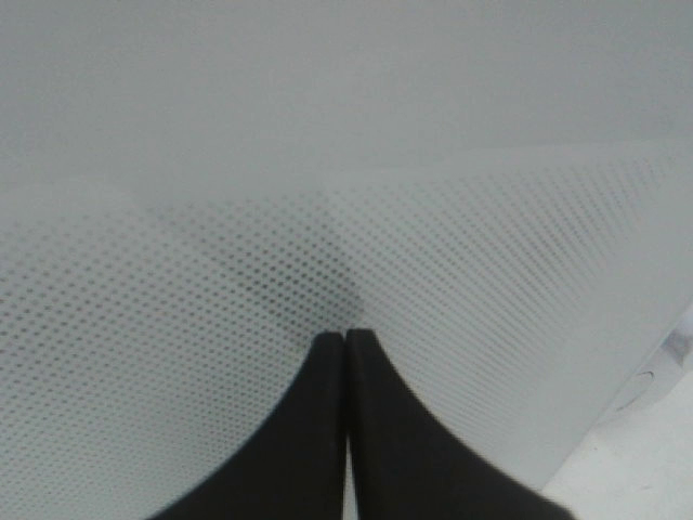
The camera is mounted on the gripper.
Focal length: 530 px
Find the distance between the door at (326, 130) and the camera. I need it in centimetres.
11.7cm.
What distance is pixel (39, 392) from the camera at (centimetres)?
11.8cm.
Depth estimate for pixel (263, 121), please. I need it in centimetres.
11.2cm.
